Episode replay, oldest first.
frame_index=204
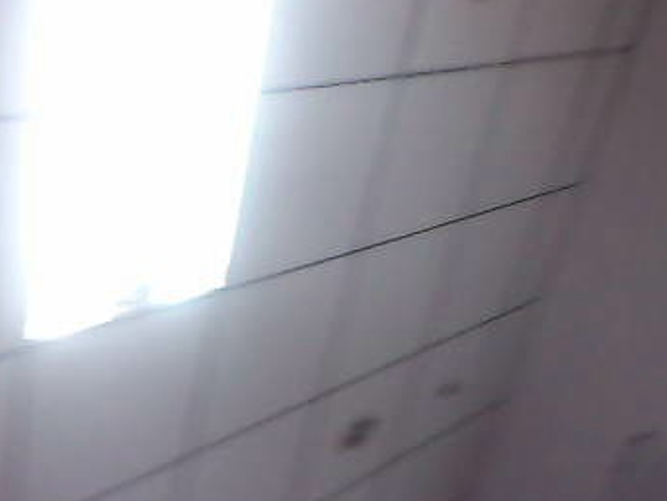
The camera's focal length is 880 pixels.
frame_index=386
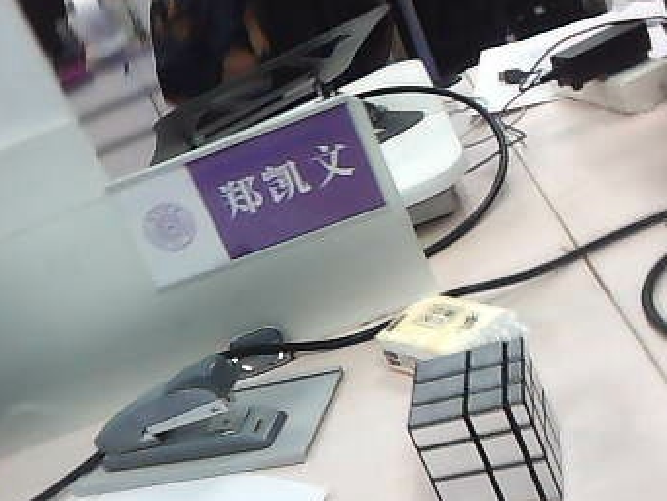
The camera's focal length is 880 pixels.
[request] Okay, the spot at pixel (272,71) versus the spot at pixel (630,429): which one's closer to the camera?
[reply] the spot at pixel (630,429)
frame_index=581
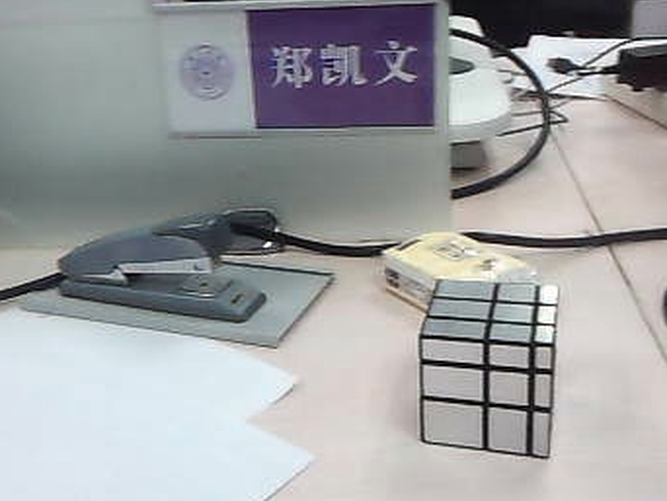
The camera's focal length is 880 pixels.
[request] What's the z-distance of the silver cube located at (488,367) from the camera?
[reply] 39 centimeters
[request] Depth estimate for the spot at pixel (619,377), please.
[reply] 45 centimeters
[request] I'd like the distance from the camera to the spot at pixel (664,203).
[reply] 66 centimeters
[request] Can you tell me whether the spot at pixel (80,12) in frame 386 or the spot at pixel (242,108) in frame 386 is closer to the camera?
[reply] the spot at pixel (242,108) in frame 386
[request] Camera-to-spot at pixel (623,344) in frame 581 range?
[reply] 48 centimeters
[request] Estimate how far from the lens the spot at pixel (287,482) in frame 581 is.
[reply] 39 centimeters
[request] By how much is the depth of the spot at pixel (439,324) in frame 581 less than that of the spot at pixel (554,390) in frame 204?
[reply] 348 centimeters
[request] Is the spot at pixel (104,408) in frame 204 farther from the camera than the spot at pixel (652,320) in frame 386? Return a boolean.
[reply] true
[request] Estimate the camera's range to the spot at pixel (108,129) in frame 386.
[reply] 382 centimeters
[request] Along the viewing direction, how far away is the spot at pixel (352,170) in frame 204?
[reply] 268 centimeters
